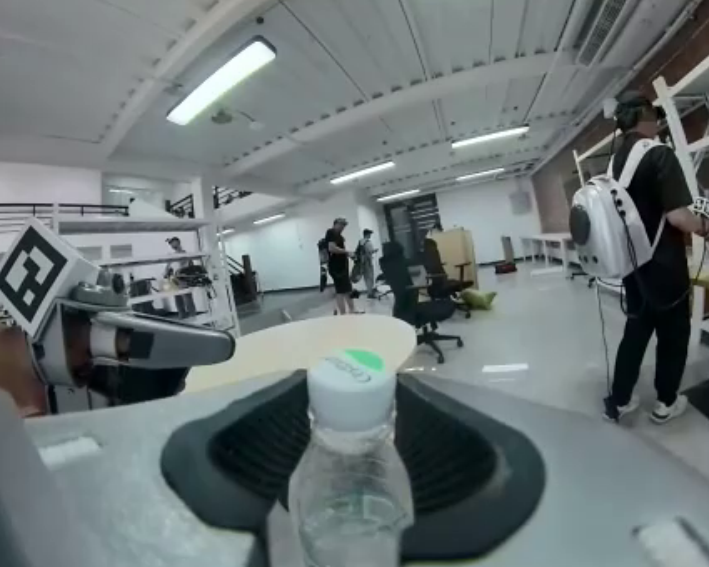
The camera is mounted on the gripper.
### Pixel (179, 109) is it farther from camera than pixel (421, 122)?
nope

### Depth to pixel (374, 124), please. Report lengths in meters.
Roughly 3.05 metres from the viewpoint.

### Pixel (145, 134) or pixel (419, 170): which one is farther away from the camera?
Pixel (419, 170) is the farther one.

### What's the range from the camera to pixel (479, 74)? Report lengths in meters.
Estimated at 1.95 metres.

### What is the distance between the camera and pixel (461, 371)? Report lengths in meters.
Maybe 1.97 metres.

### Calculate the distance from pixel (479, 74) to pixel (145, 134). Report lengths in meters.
Roughly 3.74 metres.

